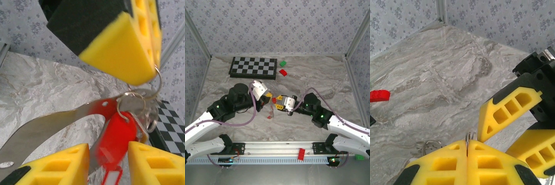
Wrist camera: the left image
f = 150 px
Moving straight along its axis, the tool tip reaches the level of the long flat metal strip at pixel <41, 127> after 0.9 cm.
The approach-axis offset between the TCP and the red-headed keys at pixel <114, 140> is 0.9 cm.
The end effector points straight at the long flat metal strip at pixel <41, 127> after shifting 4.4 cm to the left and 1.0 cm up.
